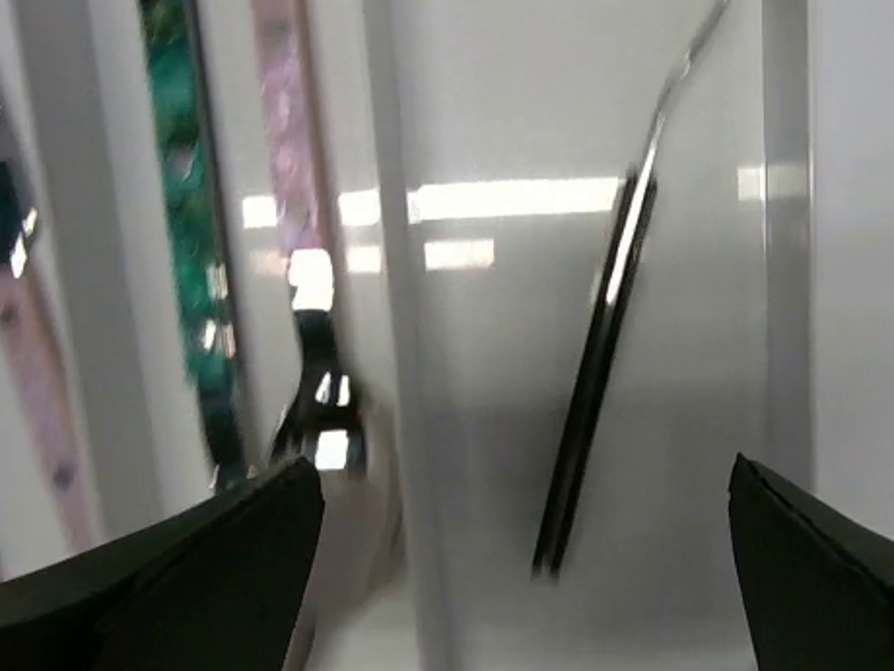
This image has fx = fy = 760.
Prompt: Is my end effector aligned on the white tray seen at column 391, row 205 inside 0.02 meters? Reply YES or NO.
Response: NO

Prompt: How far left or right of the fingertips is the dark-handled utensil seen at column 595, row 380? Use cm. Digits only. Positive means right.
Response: 1.7

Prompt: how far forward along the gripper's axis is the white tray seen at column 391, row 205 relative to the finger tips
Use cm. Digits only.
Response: 8.8

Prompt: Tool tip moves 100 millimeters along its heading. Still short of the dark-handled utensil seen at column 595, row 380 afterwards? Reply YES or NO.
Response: NO

